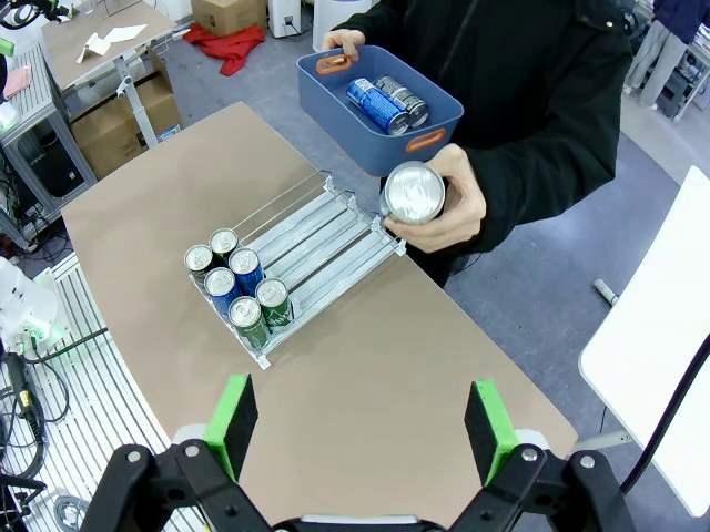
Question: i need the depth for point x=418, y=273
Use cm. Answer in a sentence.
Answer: The distance from the camera to point x=418, y=273 is 81.1 centimeters.

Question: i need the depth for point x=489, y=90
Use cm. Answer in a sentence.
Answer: The distance from the camera to point x=489, y=90 is 64.5 centimeters.

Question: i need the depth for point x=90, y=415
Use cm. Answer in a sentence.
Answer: The distance from the camera to point x=90, y=415 is 74.9 centimeters.

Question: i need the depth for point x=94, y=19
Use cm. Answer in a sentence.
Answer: The distance from the camera to point x=94, y=19 is 150.8 centimeters.

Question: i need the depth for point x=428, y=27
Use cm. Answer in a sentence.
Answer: The distance from the camera to point x=428, y=27 is 65.3 centimeters.

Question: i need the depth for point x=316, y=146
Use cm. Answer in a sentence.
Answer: The distance from the camera to point x=316, y=146 is 214.9 centimeters.

